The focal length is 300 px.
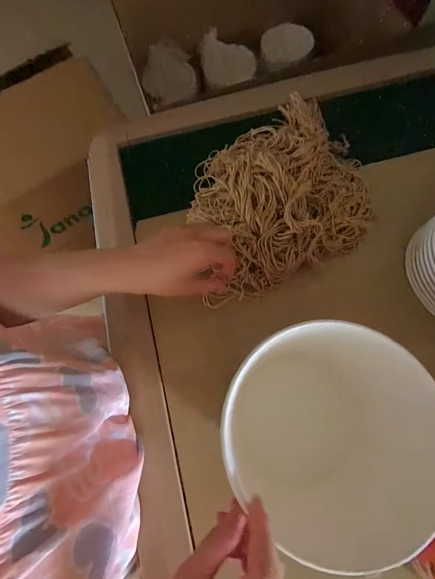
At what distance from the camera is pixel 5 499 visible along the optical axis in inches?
7.46

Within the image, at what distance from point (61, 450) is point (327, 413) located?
25.5 centimetres

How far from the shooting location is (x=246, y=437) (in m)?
0.324

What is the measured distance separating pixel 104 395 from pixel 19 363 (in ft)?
0.316

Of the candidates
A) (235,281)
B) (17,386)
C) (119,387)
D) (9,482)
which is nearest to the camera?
(9,482)

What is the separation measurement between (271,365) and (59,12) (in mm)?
420

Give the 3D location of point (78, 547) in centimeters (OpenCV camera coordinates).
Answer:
(-10.3, 19.0, 22.0)

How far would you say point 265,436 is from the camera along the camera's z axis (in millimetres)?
323

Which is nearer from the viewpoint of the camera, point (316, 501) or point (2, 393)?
point (2, 393)

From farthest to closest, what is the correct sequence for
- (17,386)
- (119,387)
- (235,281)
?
(235,281) → (119,387) → (17,386)

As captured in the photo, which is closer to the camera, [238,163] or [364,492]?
[364,492]

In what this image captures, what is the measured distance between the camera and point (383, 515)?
262 millimetres

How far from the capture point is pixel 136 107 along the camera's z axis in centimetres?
45.1

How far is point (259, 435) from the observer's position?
324mm

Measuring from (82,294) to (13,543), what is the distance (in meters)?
0.187

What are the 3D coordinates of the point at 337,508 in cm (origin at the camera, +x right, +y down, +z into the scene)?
(11.1, 20.3, 27.6)

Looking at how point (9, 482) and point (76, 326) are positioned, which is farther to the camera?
point (76, 326)

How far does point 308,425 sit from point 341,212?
0.851ft

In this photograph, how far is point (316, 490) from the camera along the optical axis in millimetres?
290

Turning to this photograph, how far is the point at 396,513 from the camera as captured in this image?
0.852ft

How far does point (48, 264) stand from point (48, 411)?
144mm

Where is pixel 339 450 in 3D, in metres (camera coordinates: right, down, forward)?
(0.124, 0.163, 0.303)

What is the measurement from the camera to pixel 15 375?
219 mm
